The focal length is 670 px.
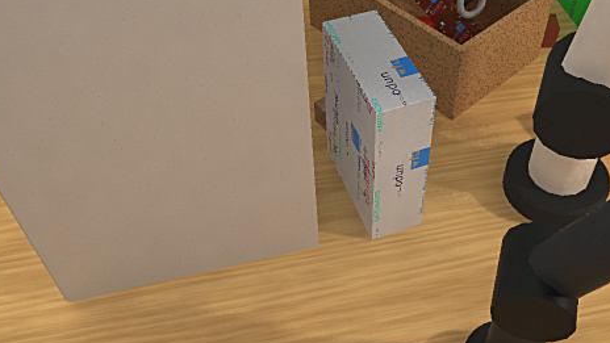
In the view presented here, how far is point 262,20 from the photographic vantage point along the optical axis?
0.54 metres

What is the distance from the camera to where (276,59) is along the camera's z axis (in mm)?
574

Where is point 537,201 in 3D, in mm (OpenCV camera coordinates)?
(273, 36, 773)

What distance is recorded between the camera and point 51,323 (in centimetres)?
75.0

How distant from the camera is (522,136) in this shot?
890mm

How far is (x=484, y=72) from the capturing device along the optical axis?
0.90 metres

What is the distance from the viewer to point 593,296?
0.73 m

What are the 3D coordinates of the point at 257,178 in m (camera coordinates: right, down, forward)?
(-0.047, 0.006, 0.680)

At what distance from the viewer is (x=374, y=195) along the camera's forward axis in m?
0.73

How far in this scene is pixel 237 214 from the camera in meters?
0.72

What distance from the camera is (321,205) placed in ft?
2.73

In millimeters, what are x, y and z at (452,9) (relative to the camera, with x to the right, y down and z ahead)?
(210, -230, 937)
